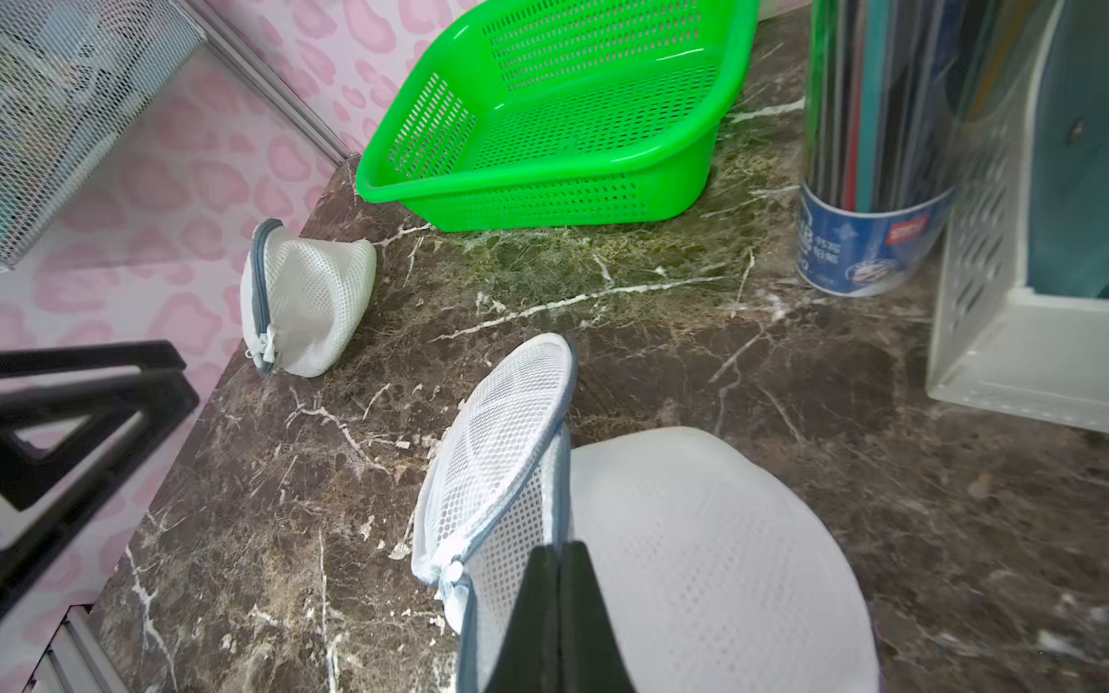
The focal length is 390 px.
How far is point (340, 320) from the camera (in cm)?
40.9
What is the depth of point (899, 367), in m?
0.214
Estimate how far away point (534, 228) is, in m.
0.400
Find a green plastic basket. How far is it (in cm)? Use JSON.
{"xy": [560, 107], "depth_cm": 45.6}
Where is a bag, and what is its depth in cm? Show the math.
Position in the image: (306, 287)
Edges: (286, 370), (317, 240)
Size in pixels = sqrt((317 - 286)^2 + (370 - 240)^2) = 134 px
Physical size ≈ 14.2 cm
Distance = focal length * physical size / size in pixels = 390 * 14.2 / 134 = 41.3 cm
